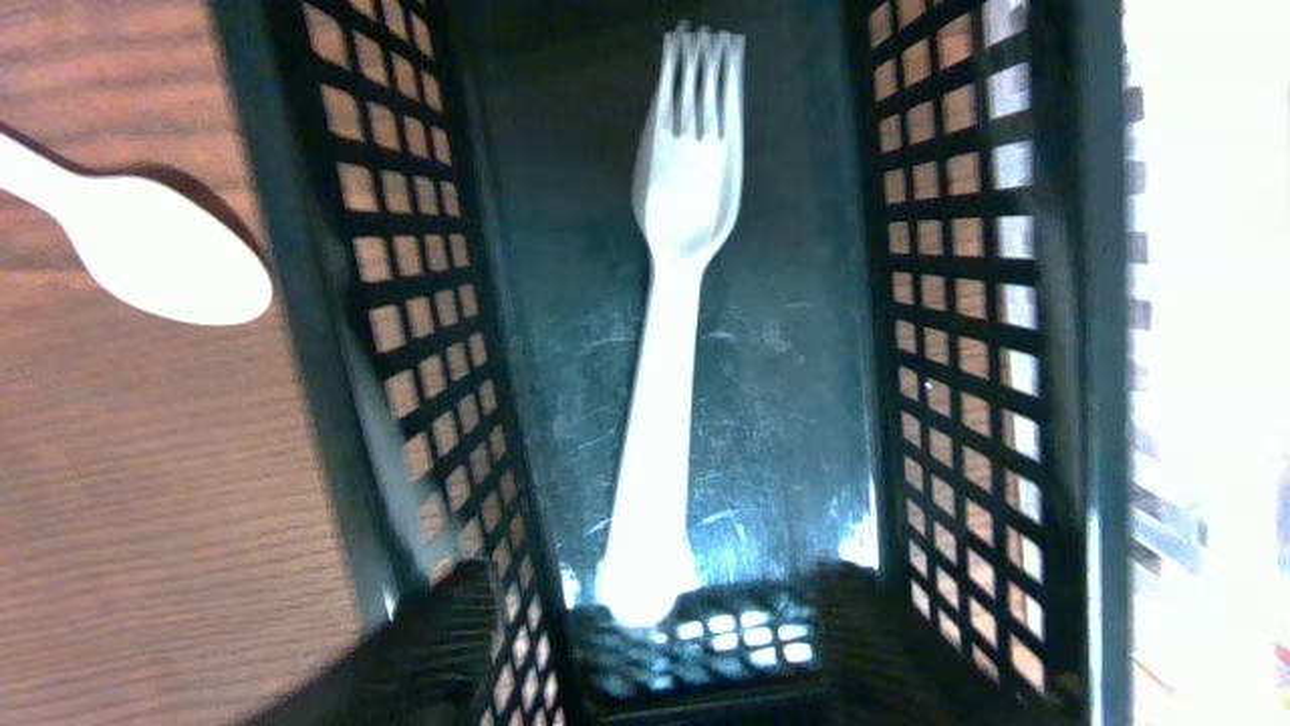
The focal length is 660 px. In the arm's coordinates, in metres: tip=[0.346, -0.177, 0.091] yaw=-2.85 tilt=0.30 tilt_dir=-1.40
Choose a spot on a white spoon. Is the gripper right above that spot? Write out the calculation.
White spoon: at (164, 255)
Spot straight below the gripper: (635, 431)
Error right in the picture ≈ -0.130 m
Error up in the picture ≈ 0.050 m
Picture right, in the arm's axes = (cos(yaw), sin(yaw)) = (cos(-2.85), sin(-2.85)) = (-0.958, -0.287)
Picture up, in the arm's axes = (-sin(yaw), cos(yaw)) = (0.287, -0.958)
Move = error right × picture right + error up × picture up = -0.130 × (-0.958, -0.287) + 0.050 × (0.287, -0.958) = (0.139, -0.011) m
Target = tip + move = (0.346, -0.177) + (0.139, -0.011) = (0.485, -0.188) m
Length of the move = √(0.139² + (-0.011)²) = 0.139 m
Lined up (within 0.02 m)? 0.139 ≥ 0.02, so no
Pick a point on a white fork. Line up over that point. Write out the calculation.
White fork: at (688, 182)
Spot straight below the gripper: (635, 431)
Error right in the picture ≈ 0.014 m
Error up in the picture ≈ 0.069 m
Picture right, in the arm's axes = (cos(yaw), sin(yaw)) = (cos(-2.85), sin(-2.85)) = (-0.958, -0.287)
Picture up, in the arm's axes = (-sin(yaw), cos(yaw)) = (0.287, -0.958)
Move = error right × picture right + error up × picture up = 0.014 × (-0.958, -0.287) + 0.069 × (0.287, -0.958) = (0.006, -0.070) m
Target = tip + move = (0.346, -0.177) + (0.006, -0.070) = (0.352, -0.247) m
Length of the move = √(0.006² + (-0.070)²) = 0.070 m
Lined up before moving (within 0.02 m)? 0.070 ≥ 0.02, so no
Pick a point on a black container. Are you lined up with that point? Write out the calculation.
Black container: at (912, 366)
Spot straight below the gripper: (635, 431)
Error right in the picture ≈ 0.070 m
Error up in the picture ≈ 0.023 m
Picture right, in the arm's axes = (cos(yaw), sin(yaw)) = (cos(-2.85), sin(-2.85)) = (-0.958, -0.287)
Picture up, in the arm's axes = (-sin(yaw), cos(yaw)) = (0.287, -0.958)
Move = error right × picture right + error up × picture up = 0.070 × (-0.958, -0.287) + 0.023 × (0.287, -0.958) = (-0.060, -0.042) m
Target = tip + move = (0.346, -0.177) + (-0.060, -0.042) = (0.286, -0.219) m
Length of the move = √((-0.060)² + (-0.042)²) = 0.073 m
Lined up (within 0.02 m)? 0.073 ≥ 0.02, so no
